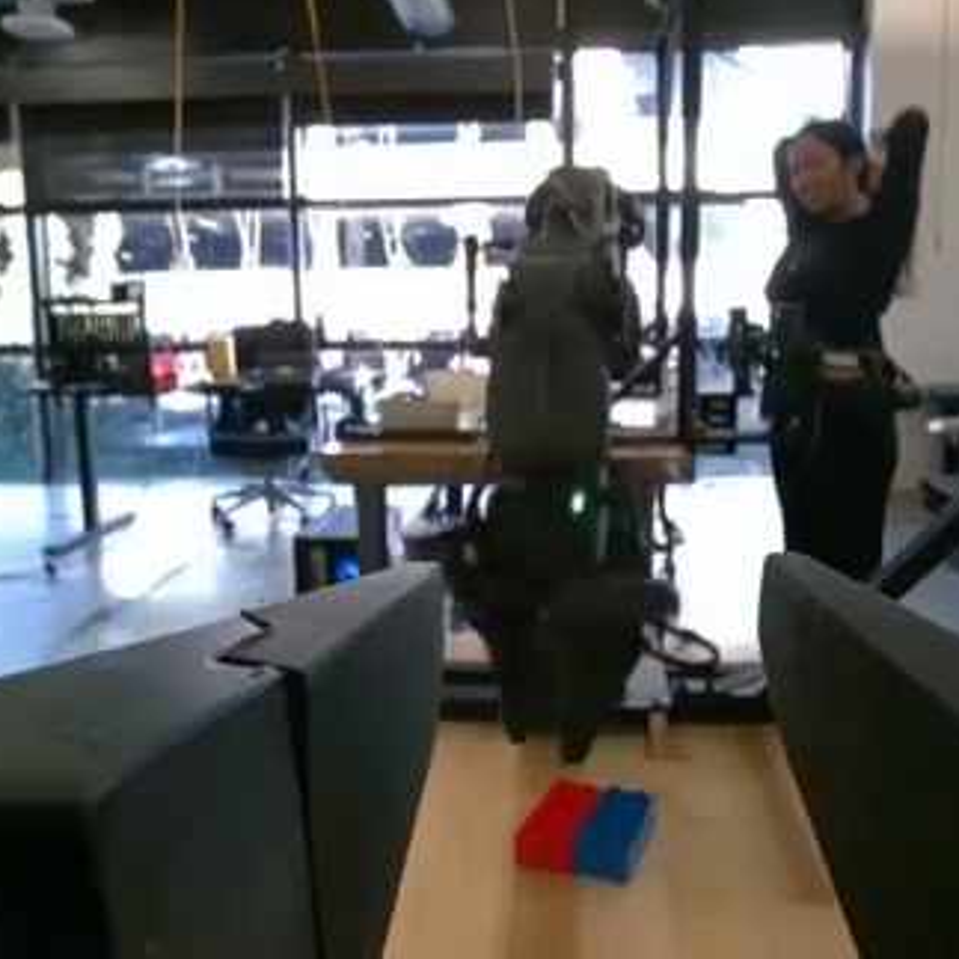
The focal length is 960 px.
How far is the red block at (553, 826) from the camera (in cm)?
57.4
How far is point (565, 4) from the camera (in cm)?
456.2
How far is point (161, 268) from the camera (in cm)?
462.4
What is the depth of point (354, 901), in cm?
7.3
